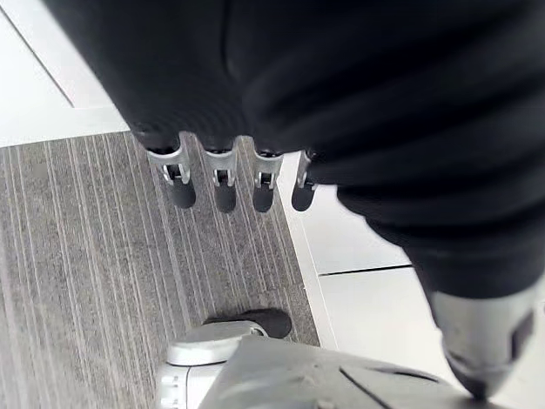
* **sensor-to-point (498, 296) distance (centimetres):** 7
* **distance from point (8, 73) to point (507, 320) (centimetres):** 61
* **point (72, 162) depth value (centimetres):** 54
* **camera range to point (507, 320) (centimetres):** 7
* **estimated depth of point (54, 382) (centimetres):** 48
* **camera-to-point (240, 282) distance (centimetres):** 57
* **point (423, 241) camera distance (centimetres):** 7
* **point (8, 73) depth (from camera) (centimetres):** 40
